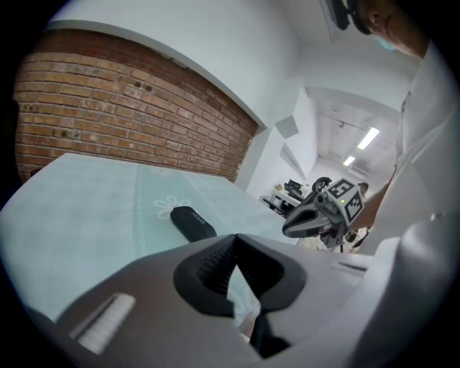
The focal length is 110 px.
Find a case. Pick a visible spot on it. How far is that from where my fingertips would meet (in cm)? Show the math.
Where the fingertips would meet: at (238, 232), depth ≈ 11.0 cm
Case: at (192, 223), depth ≈ 25.3 cm
Ahead = object depth − fingertip depth = 25.3 − 11.0 = 14.3 cm
Right of the fingertips ≈ -10.4 cm
Down from the fingertips ≈ 5.1 cm
Distance = √(ahead² + right² + down²) = √(14.3² + (-10.4)² + 5.1²) = 18.4 cm
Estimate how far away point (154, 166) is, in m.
0.598
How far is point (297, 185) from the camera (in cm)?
216.4
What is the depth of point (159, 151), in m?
0.641
